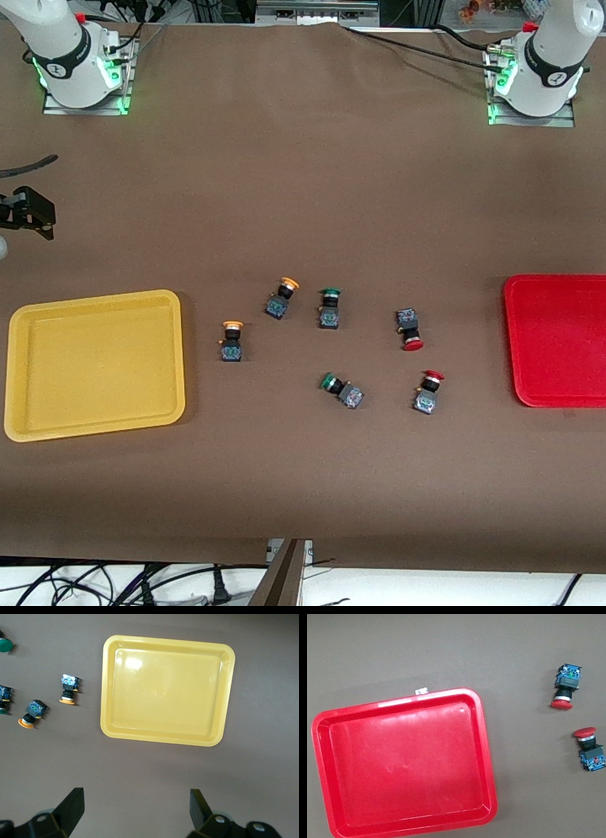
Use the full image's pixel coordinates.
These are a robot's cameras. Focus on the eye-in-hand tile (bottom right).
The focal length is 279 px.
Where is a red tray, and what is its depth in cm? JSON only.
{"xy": [321, 778], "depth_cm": 53.7}
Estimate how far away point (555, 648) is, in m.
0.530
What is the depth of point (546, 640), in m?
0.530
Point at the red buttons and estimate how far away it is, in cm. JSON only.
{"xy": [565, 687], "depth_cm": 51.1}
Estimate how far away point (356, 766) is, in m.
0.562
